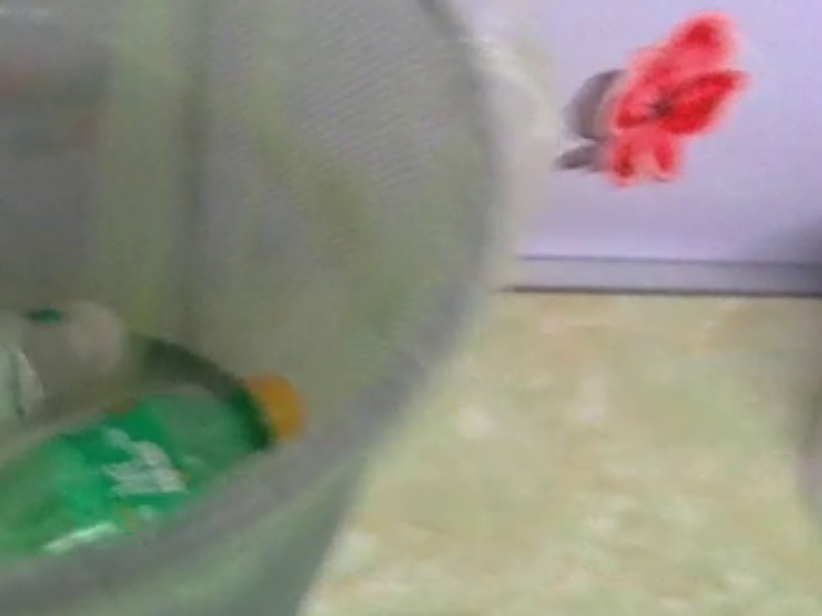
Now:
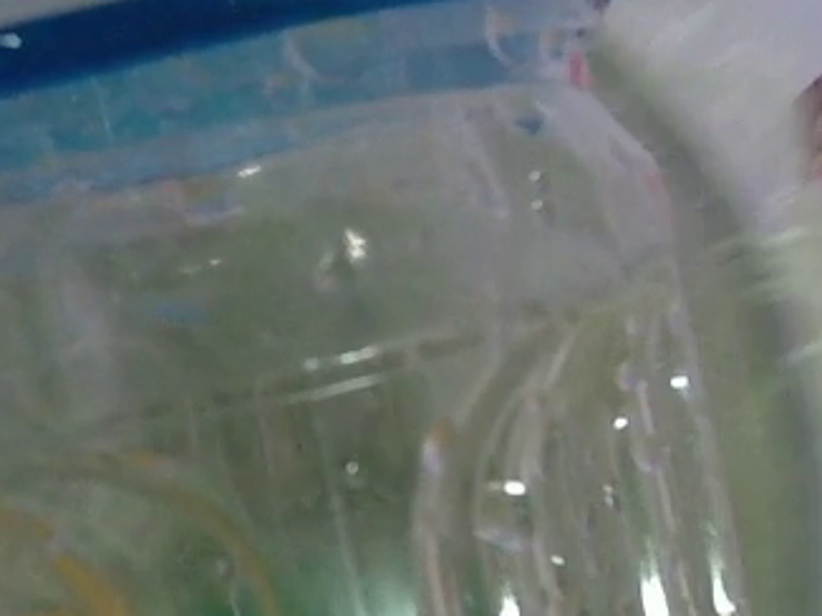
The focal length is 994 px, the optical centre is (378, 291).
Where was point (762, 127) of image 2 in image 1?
out of view
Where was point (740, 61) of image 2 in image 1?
out of view
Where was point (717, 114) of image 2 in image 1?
out of view
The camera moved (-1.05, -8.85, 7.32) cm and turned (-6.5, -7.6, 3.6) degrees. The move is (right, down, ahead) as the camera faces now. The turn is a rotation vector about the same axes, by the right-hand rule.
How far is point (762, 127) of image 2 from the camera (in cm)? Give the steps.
Match in image 1: out of view, so can't triangulate
Depth ~ 18.6 cm
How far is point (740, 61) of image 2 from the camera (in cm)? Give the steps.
Match in image 1: out of view, so can't triangulate
Depth ~ 19.2 cm
